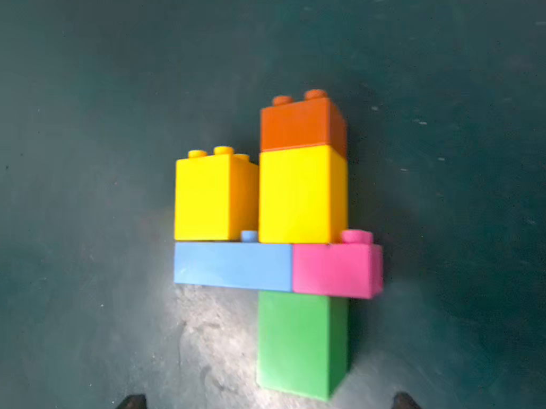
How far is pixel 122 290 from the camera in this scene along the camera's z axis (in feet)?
0.76

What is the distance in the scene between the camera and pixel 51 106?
0.28m

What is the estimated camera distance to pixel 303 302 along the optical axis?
151 millimetres

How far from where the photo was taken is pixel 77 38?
0.920ft

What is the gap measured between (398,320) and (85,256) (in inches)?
8.27

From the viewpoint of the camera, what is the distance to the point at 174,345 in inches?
8.25

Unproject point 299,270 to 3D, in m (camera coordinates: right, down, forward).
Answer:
(0.011, 0.026, 0.149)

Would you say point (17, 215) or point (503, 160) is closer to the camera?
point (503, 160)

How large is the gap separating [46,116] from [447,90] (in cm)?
29.0

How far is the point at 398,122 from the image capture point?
0.576 feet

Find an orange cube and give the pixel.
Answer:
(302,126)

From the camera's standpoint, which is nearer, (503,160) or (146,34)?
(503,160)

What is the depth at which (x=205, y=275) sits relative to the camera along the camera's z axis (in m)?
0.17

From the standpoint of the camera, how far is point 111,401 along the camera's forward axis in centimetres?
22.3

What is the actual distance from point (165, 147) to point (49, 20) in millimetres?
177

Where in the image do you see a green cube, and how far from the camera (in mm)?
(302, 342), 150 mm

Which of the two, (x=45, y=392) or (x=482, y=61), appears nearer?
(x=482, y=61)

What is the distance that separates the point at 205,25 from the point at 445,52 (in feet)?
0.47

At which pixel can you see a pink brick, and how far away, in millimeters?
(338, 269), 143 millimeters

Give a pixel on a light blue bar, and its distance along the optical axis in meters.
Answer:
[232, 267], 0.162 meters

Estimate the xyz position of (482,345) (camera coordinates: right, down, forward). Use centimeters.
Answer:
(8.6, 5.5, 15.1)
